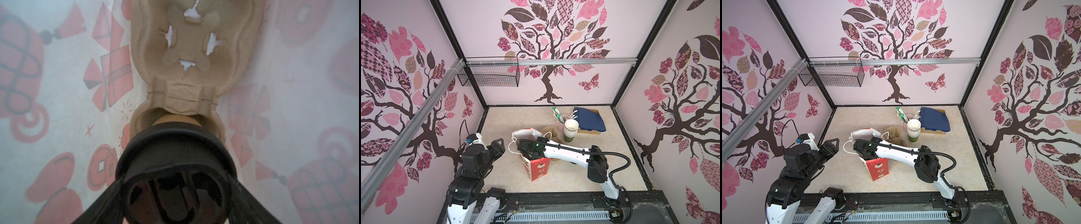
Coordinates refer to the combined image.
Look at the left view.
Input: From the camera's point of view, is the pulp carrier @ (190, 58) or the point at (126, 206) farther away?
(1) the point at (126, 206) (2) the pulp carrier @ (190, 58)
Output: (2) the pulp carrier @ (190, 58)
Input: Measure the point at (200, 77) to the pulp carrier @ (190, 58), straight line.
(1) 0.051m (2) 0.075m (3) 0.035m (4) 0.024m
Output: (4) 0.024m
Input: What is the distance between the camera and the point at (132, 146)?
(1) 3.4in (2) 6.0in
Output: (1) 3.4in
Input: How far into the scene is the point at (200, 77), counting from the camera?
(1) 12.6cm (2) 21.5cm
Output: (1) 12.6cm
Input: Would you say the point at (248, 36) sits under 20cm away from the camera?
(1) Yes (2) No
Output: (1) Yes
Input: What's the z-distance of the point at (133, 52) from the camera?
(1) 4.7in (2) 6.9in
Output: (1) 4.7in
